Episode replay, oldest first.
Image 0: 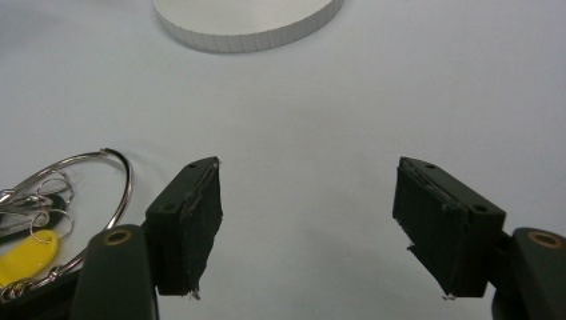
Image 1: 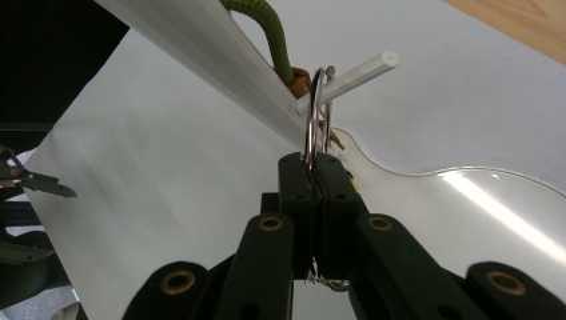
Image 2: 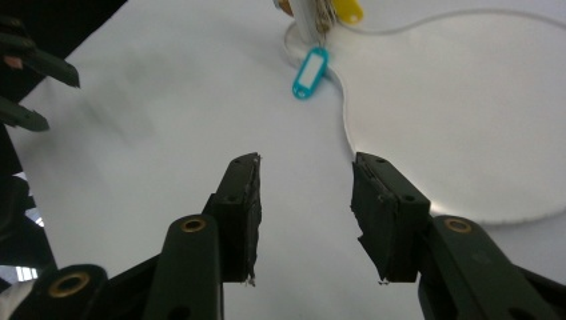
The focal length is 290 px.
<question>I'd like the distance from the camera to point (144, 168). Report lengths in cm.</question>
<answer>29.6</answer>
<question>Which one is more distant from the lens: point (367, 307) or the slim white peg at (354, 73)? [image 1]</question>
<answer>slim white peg at (354, 73)</answer>
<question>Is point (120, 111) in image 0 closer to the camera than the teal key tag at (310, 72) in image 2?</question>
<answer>yes</answer>
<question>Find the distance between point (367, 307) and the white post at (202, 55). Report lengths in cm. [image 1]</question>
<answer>7.5</answer>
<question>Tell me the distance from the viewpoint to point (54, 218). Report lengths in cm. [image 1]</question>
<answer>38.7</answer>
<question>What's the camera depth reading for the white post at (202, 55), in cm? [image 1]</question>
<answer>7.7</answer>
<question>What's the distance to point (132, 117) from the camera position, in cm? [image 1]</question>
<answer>36.7</answer>
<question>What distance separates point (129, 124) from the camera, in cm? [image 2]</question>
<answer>33.0</answer>
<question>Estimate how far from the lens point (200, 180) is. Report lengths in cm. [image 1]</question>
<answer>31.6</answer>
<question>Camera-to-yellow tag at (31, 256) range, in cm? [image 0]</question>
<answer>14.7</answer>
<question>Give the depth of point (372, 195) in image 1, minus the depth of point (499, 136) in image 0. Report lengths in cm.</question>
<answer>7.8</answer>
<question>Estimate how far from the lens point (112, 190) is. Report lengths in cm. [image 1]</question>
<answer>35.9</answer>
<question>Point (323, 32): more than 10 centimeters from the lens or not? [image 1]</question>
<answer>yes</answer>
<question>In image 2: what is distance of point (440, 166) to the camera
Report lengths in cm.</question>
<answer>19.0</answer>
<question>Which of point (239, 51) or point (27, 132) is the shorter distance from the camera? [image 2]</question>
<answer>point (239, 51)</answer>
